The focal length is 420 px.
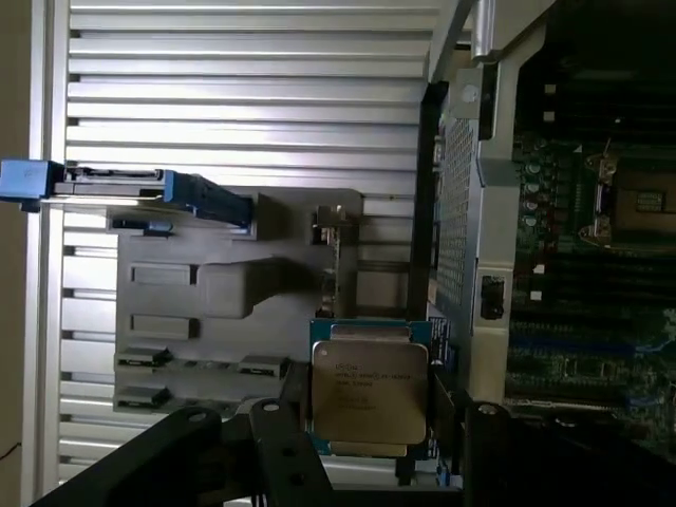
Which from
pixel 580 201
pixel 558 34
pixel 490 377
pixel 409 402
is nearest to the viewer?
pixel 409 402

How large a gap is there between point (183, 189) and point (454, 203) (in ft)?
0.51

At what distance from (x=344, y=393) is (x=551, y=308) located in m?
0.26

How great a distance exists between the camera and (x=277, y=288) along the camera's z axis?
33.5 centimetres

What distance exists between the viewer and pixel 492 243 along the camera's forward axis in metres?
0.19

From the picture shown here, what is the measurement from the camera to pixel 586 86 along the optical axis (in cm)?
32.6

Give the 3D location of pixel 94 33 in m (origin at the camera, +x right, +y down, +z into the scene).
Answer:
(-0.220, -0.204, 0.373)

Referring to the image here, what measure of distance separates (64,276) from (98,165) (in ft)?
0.35

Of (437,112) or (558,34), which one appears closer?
(558,34)

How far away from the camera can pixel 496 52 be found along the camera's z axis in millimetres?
190

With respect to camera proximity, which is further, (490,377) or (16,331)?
(16,331)

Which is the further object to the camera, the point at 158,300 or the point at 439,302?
the point at 158,300

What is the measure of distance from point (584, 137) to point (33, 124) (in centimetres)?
47.8

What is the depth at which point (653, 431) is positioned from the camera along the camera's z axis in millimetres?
327

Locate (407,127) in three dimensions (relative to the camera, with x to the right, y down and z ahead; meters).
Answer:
(0.059, -0.111, 0.352)

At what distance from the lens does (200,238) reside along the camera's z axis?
0.36 metres

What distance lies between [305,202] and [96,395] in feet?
0.87

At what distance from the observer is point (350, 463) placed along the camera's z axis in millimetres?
359

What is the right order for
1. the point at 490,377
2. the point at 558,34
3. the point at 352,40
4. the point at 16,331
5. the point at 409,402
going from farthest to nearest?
1. the point at 16,331
2. the point at 352,40
3. the point at 558,34
4. the point at 490,377
5. the point at 409,402

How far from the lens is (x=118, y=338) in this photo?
1.216ft

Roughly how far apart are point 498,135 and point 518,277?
6.55 inches

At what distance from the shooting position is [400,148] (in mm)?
353

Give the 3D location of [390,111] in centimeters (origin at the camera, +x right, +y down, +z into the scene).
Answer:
(4.5, -12.5, 35.2)
